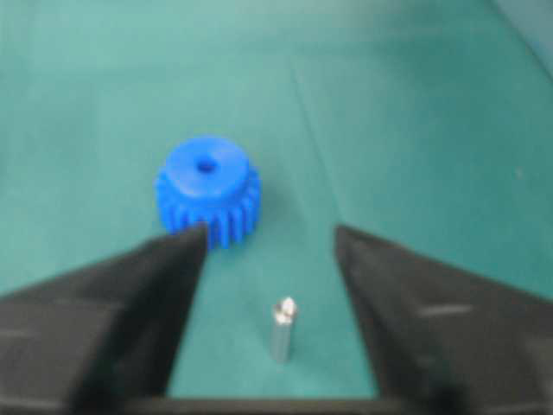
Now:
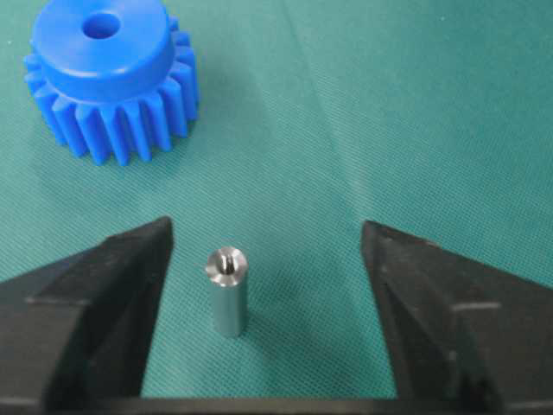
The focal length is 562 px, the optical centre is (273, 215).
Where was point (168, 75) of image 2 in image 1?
[245, 196]
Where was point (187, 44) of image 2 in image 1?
[256, 175]
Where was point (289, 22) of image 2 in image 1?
[321, 158]
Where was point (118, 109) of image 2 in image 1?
[214, 216]
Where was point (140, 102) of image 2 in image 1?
[228, 212]
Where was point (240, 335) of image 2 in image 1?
[287, 362]
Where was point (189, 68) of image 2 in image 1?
[257, 191]
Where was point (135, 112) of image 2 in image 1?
[224, 219]
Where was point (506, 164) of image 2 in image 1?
[467, 259]
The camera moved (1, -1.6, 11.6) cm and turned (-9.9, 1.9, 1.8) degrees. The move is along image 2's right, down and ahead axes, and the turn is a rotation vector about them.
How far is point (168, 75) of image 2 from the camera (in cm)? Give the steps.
Match in image 1: (245, 196)
Lens distortion: small
With the camera's turn undone = (245, 196) rotated by (9.9, -1.9, -1.8) degrees = (223, 98)
Parallax in x = 223 - 168 = 55 px
Pixels from centre = 223 - 273 = -50 px
Depth = (focal length × move right - pixels from centre × move ahead) / parallax = (562 × 1 - (-50) × 11.6) / 55 = (562 - (-580)) / 55 = 1142 / 55 = 20.8 cm
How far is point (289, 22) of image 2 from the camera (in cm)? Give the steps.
Match in image 1: (321, 158)
Lens distortion: small
With the camera's turn undone = (321, 158) rotated by (9.9, -1.9, -1.8) degrees = (300, 56)
Parallax in y = 56 - 22 = 34 px
Pixels from centre = 56 - 215 = -159 px
Depth = (focal length × move down - pixels from centre × move ahead) / parallax = (562 × (-1.6) - (-159) × 11.6) / 34 = (-899.2 - (-1844.4)) / 34 = 945.2 / 34 = 27.8 cm
